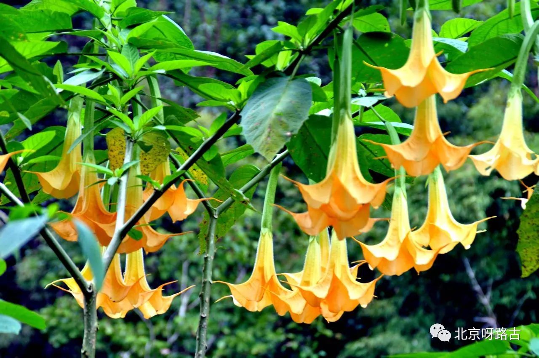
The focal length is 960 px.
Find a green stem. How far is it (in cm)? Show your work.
Pixel: (119, 210)
Opposite edges: (105, 271), (130, 139)
Apparent size = √((130 - 105)² + (271 - 139)²) = 134 px
Real size ≈ 17.7 cm
Distance from the camera = focal length · real size / apparent size = 960 · 17.7 / 134 = 126.8 cm
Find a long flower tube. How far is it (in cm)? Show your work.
Pixel: (341, 169)
Opposite edges: (338, 236), (349, 29)
Apparent size = √((349 - 338)² + (236 - 29)²) = 207 px
Real size ≈ 22.7 cm
Distance from the camera = focal length · real size / apparent size = 960 · 22.7 / 207 = 105.3 cm
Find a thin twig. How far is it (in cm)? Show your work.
Pixel: (254, 180)
Opposite edges: (217, 213), (288, 151)
Apparent size = √((288 - 217)² + (213 - 151)²) = 94 px
Real size ≈ 15.0 cm
Distance from the camera = focal length · real size / apparent size = 960 · 15.0 / 94 = 153.2 cm
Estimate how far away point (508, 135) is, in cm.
113.8
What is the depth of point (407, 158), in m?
1.070
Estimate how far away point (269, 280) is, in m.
1.364
